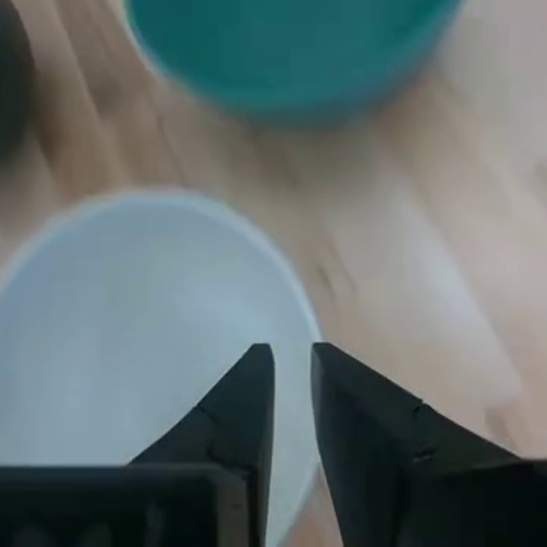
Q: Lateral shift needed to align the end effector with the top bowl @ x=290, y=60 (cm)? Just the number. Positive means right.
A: 1.4
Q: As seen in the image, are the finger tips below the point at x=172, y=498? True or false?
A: False.
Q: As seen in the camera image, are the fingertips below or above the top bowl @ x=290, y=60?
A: Below.
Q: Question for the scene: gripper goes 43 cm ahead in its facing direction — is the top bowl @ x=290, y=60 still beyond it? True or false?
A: False.
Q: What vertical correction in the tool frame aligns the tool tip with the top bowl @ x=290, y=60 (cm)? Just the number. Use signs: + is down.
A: -7.1
